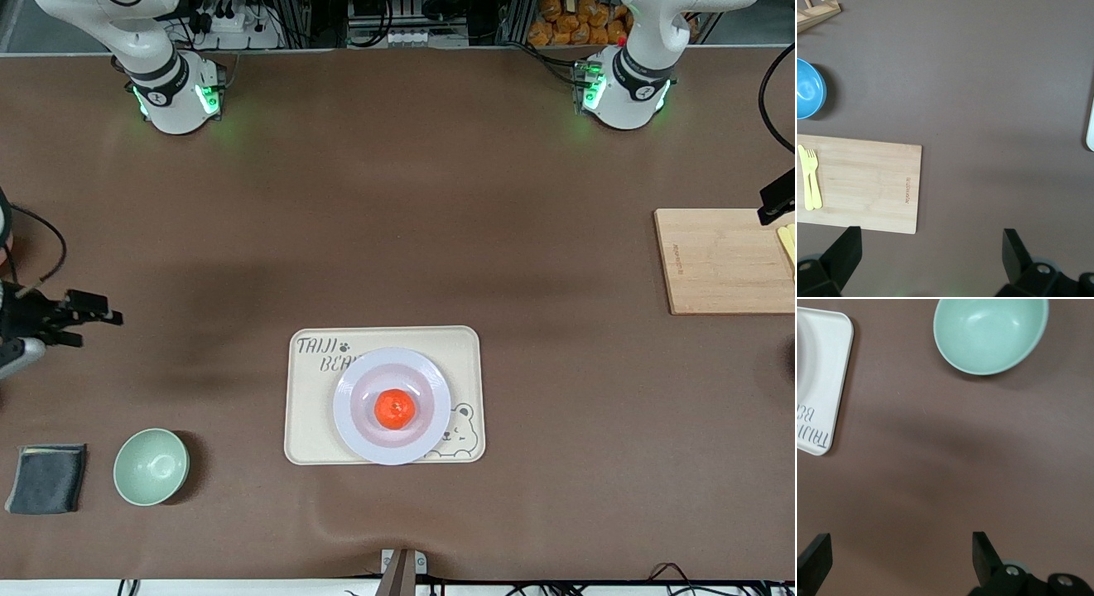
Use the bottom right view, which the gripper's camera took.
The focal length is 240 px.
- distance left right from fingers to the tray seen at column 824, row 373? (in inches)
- left by 6.5 inches
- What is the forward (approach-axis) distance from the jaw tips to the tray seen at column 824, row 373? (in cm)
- 31.5 centimetres
